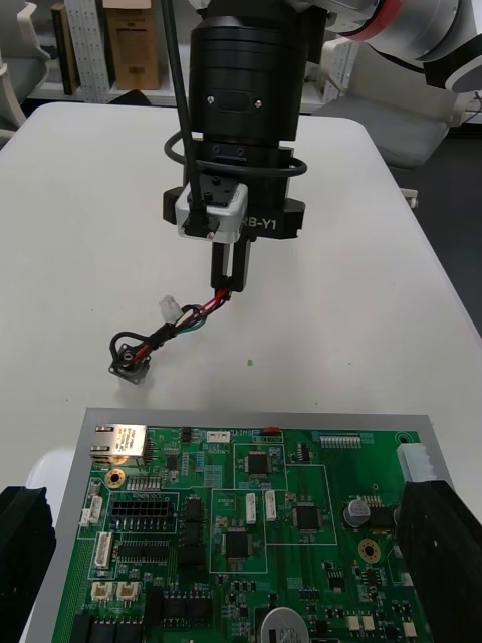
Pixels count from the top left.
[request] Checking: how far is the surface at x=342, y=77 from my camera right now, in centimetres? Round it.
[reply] 166 cm.
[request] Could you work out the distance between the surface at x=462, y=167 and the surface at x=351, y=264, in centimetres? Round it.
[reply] 247 cm.
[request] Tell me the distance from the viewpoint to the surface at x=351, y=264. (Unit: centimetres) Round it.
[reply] 55 cm.
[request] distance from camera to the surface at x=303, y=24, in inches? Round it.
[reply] 11 in.
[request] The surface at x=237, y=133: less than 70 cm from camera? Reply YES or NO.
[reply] YES.
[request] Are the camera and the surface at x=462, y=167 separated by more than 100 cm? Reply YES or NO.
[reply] YES.
